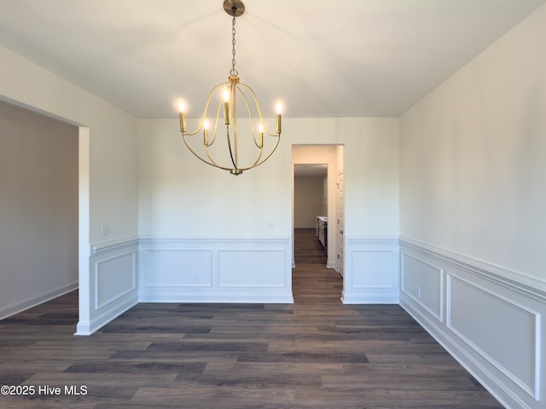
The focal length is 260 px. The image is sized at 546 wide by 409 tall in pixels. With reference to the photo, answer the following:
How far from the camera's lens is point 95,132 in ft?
9.25

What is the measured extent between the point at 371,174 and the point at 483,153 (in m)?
1.53

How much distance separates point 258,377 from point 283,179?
2.26 m

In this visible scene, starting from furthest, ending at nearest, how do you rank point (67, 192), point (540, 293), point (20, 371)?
1. point (67, 192)
2. point (20, 371)
3. point (540, 293)

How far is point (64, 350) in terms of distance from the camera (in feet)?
7.91

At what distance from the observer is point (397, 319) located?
10.0 ft

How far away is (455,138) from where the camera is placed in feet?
7.67

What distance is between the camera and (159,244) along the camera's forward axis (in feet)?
11.8

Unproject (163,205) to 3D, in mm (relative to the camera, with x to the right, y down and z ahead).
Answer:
(-1495, 17, 3590)

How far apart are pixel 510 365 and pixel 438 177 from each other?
5.20 ft

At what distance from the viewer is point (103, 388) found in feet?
6.33

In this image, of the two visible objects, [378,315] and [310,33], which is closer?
[310,33]

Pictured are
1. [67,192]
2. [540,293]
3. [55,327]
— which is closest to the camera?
[540,293]

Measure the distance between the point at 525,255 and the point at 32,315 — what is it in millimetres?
4777

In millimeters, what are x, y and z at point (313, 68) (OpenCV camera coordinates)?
(342, -1149, 2223)

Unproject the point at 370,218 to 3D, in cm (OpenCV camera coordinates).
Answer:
(131, 19, 352)

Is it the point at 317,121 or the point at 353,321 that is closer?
the point at 353,321

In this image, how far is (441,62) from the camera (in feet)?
7.00

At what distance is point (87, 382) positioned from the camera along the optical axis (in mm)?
2000

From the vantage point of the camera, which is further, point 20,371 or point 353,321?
point 353,321

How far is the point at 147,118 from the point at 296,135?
204 cm

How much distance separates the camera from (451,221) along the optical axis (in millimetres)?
2395

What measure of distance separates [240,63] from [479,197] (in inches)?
85.0
